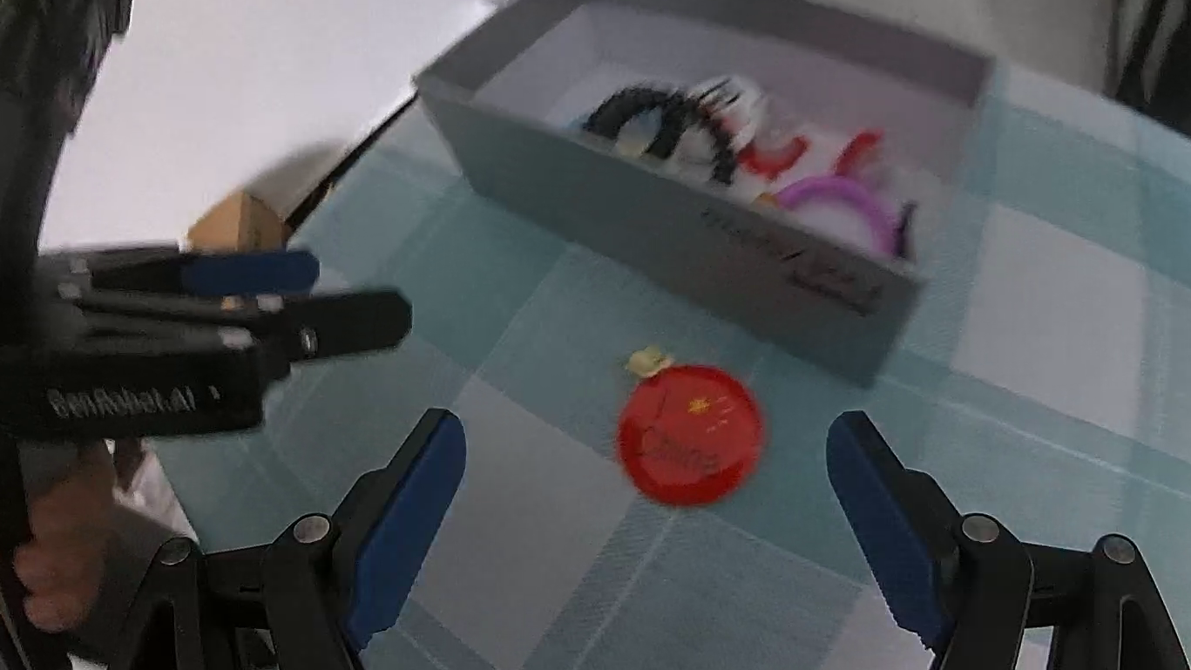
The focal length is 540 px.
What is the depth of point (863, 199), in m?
0.17
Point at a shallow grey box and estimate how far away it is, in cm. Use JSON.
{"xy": [598, 30], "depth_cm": 23.4}
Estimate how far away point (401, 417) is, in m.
0.16
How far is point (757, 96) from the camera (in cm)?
20.1
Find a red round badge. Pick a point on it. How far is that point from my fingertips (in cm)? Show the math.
Where the fingertips would meet: pixel (652, 417), depth ≈ 12.9 cm
Red round badge: pixel (689, 438), depth ≈ 14.0 cm
Ahead = object depth - fingertip depth = 14.0 - 12.9 = 1.1 cm
Right of the fingertips ≈ 1.0 cm
Down from the fingertips ≈ 0.9 cm
Distance = sqrt(ahead^2 + right^2 + down^2) = sqrt(1.1^2 + 1.0^2 + 0.9^2) = 1.7 cm
